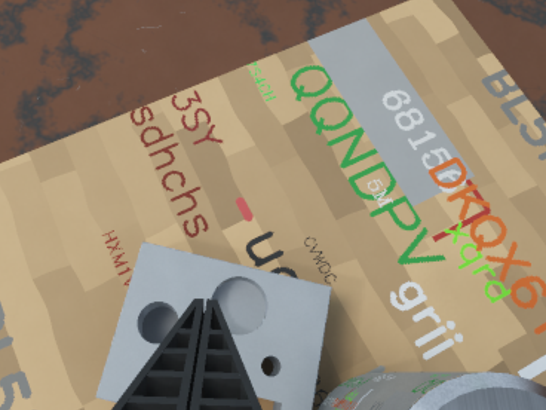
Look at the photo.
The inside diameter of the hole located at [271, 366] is 9 millimeters.
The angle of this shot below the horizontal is 70°.
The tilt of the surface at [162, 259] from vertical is 90°.
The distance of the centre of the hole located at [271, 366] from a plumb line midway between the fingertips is 31 millimeters.
